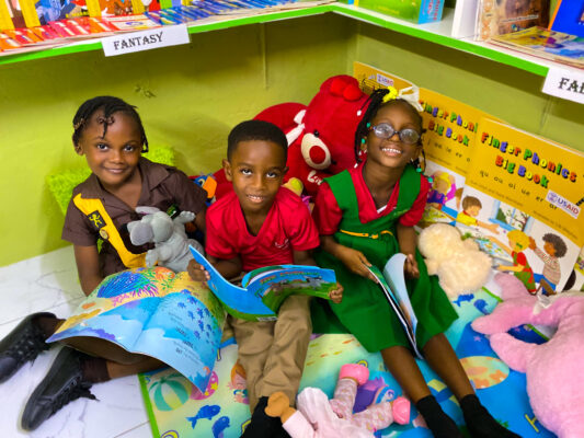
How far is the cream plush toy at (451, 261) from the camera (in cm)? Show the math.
Edge pixels: (427, 226), (478, 289)
Real size ≈ 24.0 cm
Size in the image = √((478 - 427)² + (289 - 226)²) = 81 px
Focal length ≈ 470 px
Distance from the camera = focal length · real size / size in the image = 470 · 24.0 / 81 = 139.3 cm
